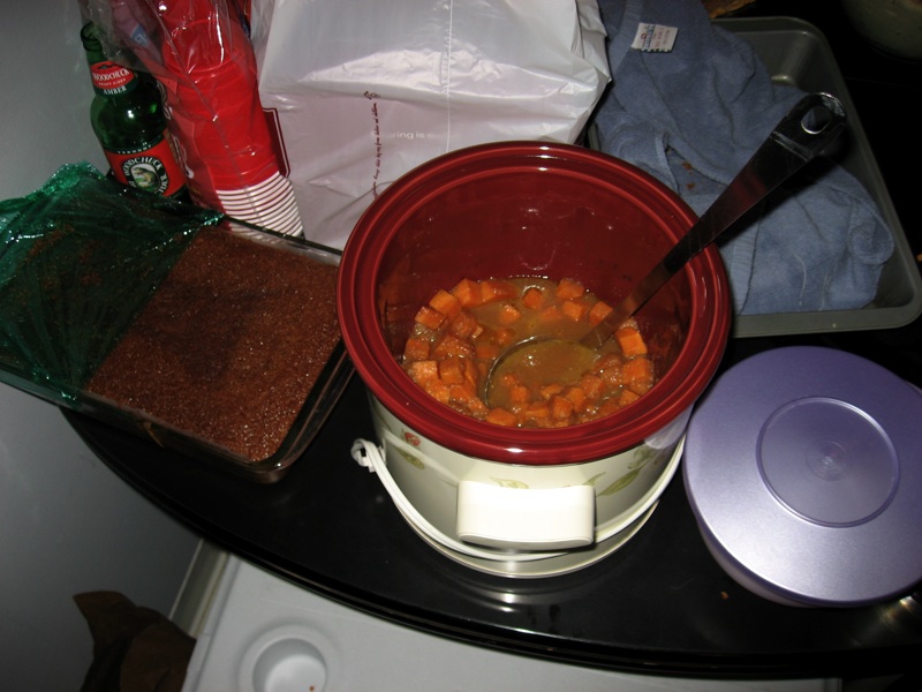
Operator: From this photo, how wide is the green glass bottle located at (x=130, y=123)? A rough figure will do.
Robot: 59 millimeters
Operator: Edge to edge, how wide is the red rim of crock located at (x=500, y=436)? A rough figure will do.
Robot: 249 millimeters
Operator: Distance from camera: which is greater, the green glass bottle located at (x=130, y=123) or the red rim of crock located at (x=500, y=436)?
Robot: The green glass bottle
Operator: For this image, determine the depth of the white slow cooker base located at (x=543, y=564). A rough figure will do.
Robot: 887 millimeters
